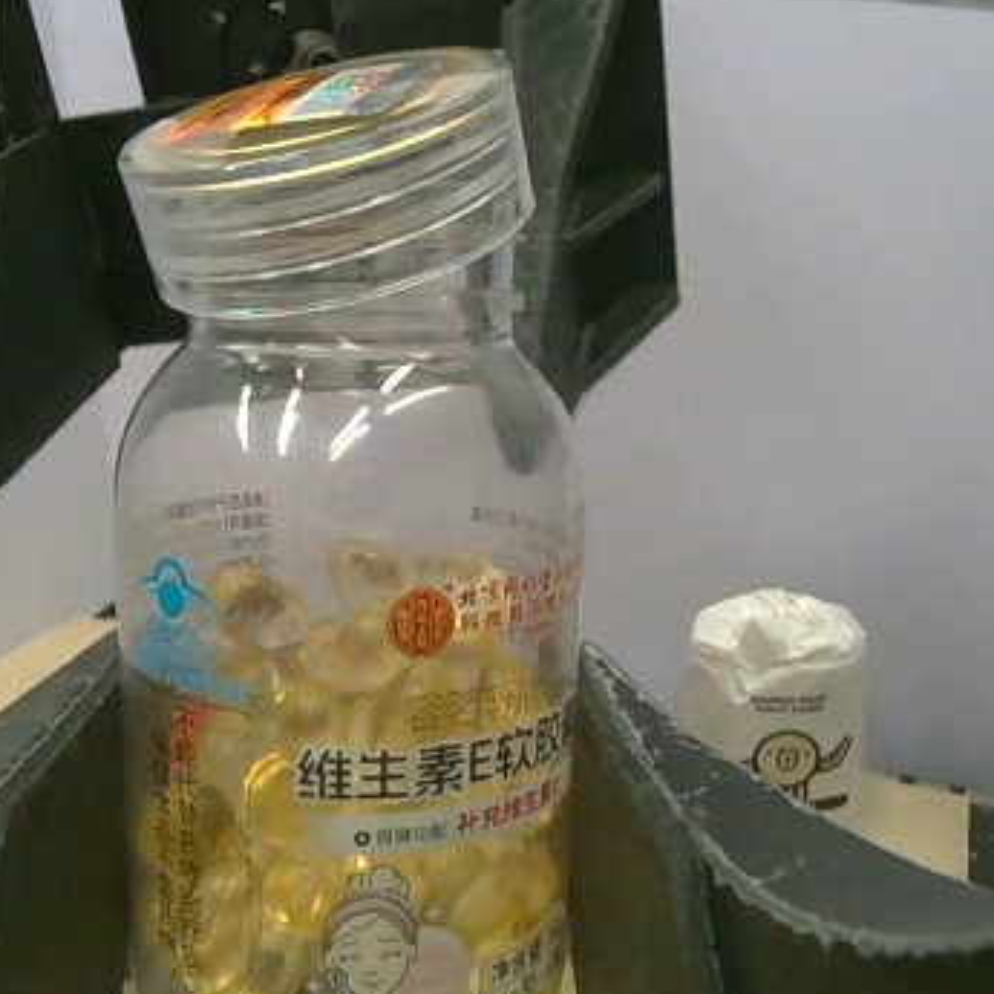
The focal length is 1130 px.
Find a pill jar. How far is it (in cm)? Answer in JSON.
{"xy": [347, 548], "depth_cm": 10.2}
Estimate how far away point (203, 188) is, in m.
0.100
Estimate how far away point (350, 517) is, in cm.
10.2
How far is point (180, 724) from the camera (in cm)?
10.9
